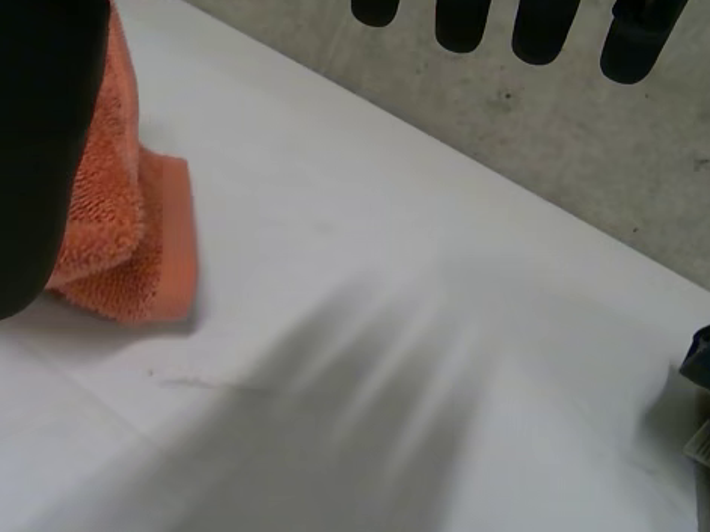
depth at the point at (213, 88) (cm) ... 50.3
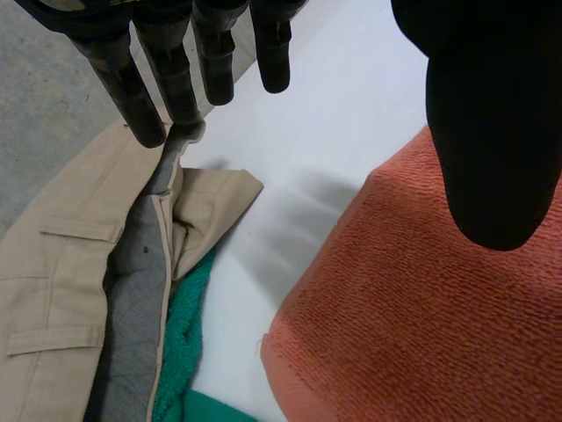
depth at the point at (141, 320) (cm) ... 22.8
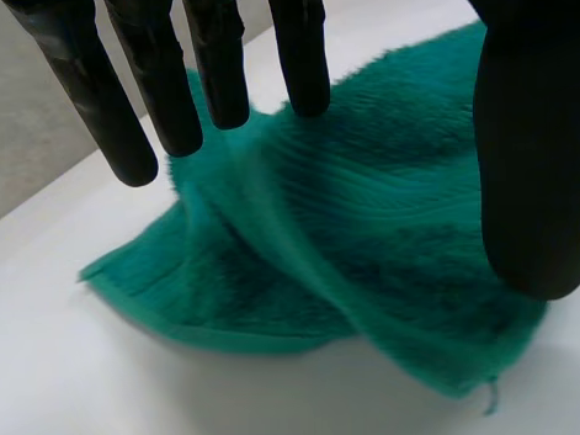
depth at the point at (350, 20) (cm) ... 49.7
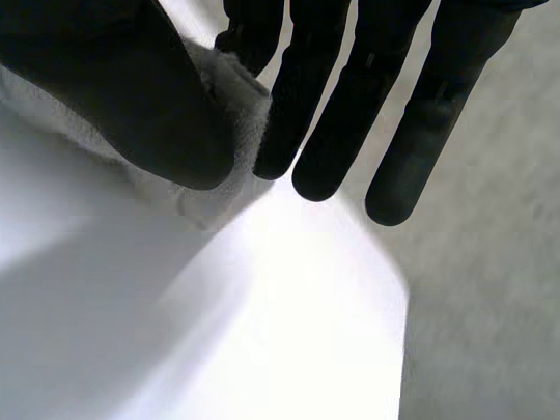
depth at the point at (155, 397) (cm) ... 21.6
